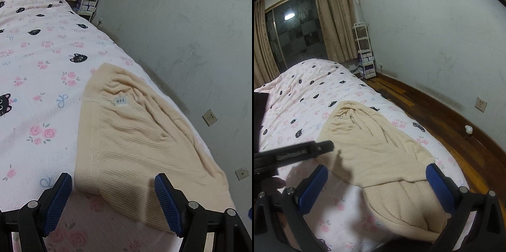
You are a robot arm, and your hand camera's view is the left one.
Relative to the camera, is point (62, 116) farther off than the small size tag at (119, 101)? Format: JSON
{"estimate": false}

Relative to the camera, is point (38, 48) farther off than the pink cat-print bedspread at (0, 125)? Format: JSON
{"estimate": true}

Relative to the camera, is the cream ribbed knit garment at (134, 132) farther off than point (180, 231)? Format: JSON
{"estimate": true}

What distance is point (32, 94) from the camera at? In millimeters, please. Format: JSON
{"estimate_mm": 161}

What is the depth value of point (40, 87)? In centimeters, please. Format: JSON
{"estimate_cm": 17.1}

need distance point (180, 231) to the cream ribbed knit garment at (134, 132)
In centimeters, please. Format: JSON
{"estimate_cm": 12.0}

